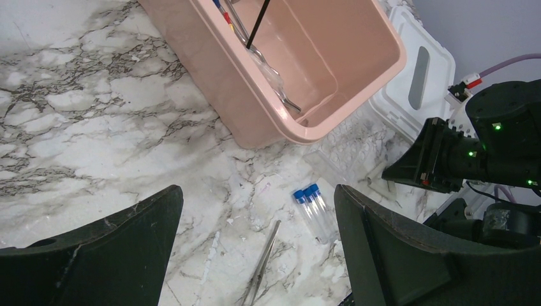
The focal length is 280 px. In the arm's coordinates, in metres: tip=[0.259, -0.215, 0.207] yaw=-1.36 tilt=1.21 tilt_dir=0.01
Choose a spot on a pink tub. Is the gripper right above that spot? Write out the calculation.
Pink tub: at (329, 43)
Spot straight below the gripper: (187, 216)
Offset right in the picture ≈ 0.158 m
Offset up in the picture ≈ 0.236 m
Picture right, in the arm's axes = (cos(yaw), sin(yaw)) = (cos(-1.36), sin(-1.36)) = (0.209, -0.978)
Picture up, in the arm's axes = (-sin(yaw), cos(yaw)) = (0.978, 0.209)
Move = offset right × picture right + offset up × picture up = 0.158 × (0.209, -0.978) + 0.236 × (0.978, 0.209) = (0.264, -0.105) m
New position = tip + move = (0.259, -0.215) + (0.264, -0.105) = (0.523, -0.320) m
Distance to move = √(0.264² + (-0.105)²) = 0.284 m
Lined up (within 0.02 m)? 0.284 ≥ 0.02, so no
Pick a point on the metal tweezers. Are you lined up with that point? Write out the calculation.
Metal tweezers: at (256, 280)
Spot straight below the gripper: (187, 216)
Offset right in the picture ≈ 0.088 m
Offset up in the picture ≈ -0.073 m
Picture right, in the arm's axes = (cos(yaw), sin(yaw)) = (cos(-1.36), sin(-1.36)) = (0.209, -0.978)
Picture up, in the arm's axes = (-sin(yaw), cos(yaw)) = (0.978, 0.209)
Move = offset right × picture right + offset up × picture up = 0.088 × (0.209, -0.978) + (-0.073) × (0.978, 0.209) = (-0.053, -0.101) m
New position = tip + move = (0.259, -0.215) + (-0.053, -0.101) = (0.206, -0.316) m
Distance to move = √((-0.053)² + (-0.101)²) = 0.114 m
Lined up (within 0.02 m)? 0.114 ≥ 0.02, so no
